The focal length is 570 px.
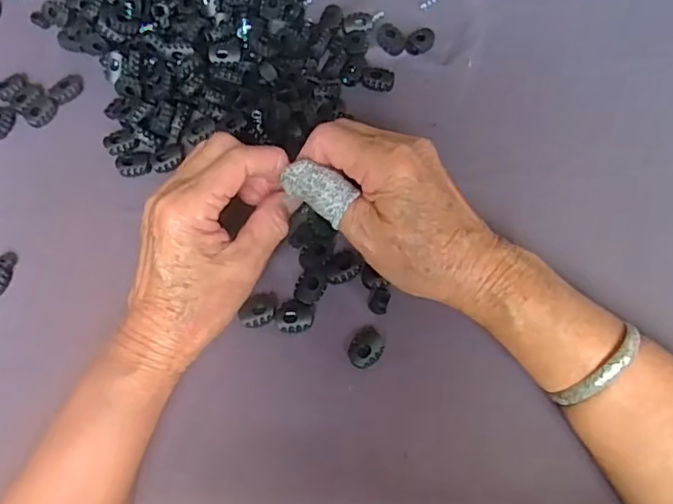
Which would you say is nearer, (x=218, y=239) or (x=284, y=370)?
(x=218, y=239)

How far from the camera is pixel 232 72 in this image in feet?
1.276

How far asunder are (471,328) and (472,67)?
7.66 inches

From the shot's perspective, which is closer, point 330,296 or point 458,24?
point 330,296

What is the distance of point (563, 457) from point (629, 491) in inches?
1.67

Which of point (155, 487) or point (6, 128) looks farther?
point (6, 128)

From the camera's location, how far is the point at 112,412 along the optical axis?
0.278 m

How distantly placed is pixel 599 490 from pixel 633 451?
0.050m

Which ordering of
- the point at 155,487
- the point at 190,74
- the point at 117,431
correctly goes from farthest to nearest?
1. the point at 190,74
2. the point at 155,487
3. the point at 117,431

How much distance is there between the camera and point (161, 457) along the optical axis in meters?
0.314

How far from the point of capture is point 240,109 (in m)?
0.379

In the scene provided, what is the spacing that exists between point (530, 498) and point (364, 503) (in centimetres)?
8.9

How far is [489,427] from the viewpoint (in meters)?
0.316

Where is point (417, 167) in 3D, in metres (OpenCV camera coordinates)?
(0.041, -0.043, 0.287)

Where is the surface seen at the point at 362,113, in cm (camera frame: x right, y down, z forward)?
(1.8, -9.6, 39.3)

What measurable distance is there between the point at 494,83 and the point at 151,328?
0.924ft

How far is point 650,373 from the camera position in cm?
26.7

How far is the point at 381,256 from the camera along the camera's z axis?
0.959ft

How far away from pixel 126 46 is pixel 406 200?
0.257 meters

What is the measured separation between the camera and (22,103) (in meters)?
0.406

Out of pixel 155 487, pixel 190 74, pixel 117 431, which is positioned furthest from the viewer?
pixel 190 74

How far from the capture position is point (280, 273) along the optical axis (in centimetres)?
34.9

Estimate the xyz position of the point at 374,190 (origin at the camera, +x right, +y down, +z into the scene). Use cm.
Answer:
(1.9, -3.1, 28.9)
